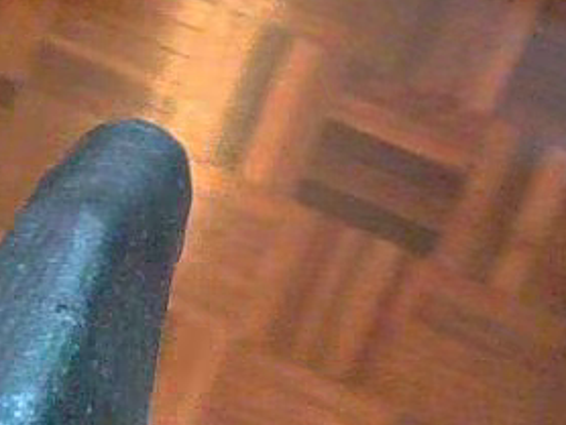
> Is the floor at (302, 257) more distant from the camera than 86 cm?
Nope
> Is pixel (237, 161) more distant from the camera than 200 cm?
Nope
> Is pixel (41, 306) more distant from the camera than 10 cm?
Nope
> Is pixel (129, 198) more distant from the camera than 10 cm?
Nope
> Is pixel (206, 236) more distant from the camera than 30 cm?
Yep
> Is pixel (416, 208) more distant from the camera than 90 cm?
Nope
